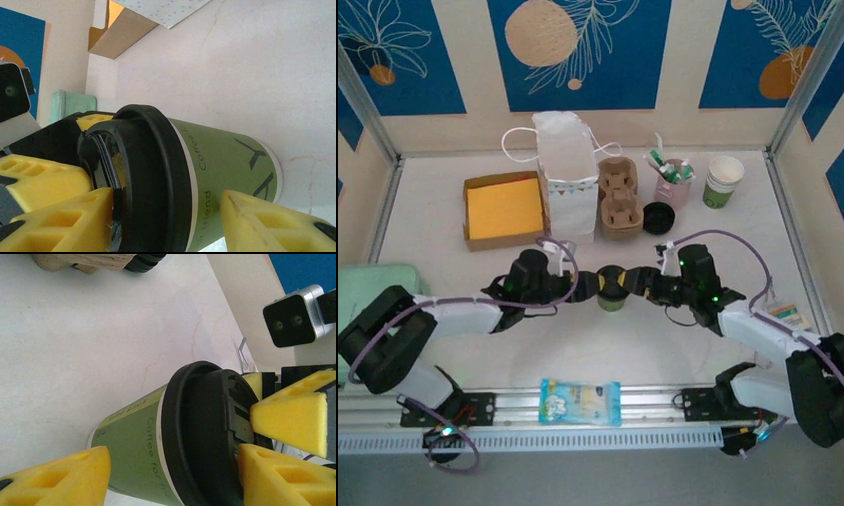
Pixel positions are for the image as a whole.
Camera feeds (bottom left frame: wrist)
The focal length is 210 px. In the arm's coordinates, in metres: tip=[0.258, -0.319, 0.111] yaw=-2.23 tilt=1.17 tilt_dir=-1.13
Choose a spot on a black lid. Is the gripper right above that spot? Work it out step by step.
Black lid: at (210, 427)
Where the gripper would land: (171, 456)
Gap right in the picture ≈ 0.005 m
Gap up in the picture ≈ 0.011 m
Picture right, in the arm's axes = (cos(yaw), sin(yaw)) = (cos(-2.23), sin(-2.23)) = (-0.612, -0.790)
Picture up, in the arm's axes = (-sin(yaw), cos(yaw)) = (0.790, -0.612)
Move = gap right · picture right + gap up · picture up = 0.005 · (-0.612, -0.790) + 0.011 · (0.790, -0.612) = (0.006, -0.011) m
Target = tip + move = (0.258, -0.319) + (0.006, -0.011) = (0.264, -0.330) m
Length of the move = √(0.006² + (-0.011)²) = 0.013 m
Lined up (within 0.02 m)? 0.013 < 0.02, so yes
